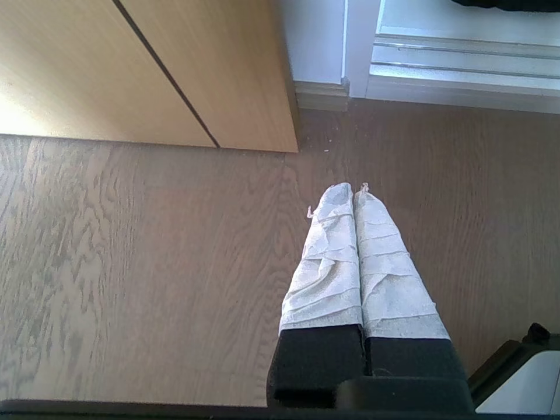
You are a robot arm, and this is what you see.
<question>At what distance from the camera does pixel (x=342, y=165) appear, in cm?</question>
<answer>Its depth is about 72 cm.</answer>
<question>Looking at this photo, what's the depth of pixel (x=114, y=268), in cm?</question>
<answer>That's 72 cm.</answer>
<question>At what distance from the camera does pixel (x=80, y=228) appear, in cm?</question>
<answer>74 cm from the camera.</answer>
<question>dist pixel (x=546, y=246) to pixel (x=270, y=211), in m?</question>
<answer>Close to 0.51 m.</answer>
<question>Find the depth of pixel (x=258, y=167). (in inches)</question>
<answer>The camera is 29 in from pixel (x=258, y=167).</answer>
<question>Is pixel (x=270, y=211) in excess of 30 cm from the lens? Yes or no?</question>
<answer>Yes.</answer>
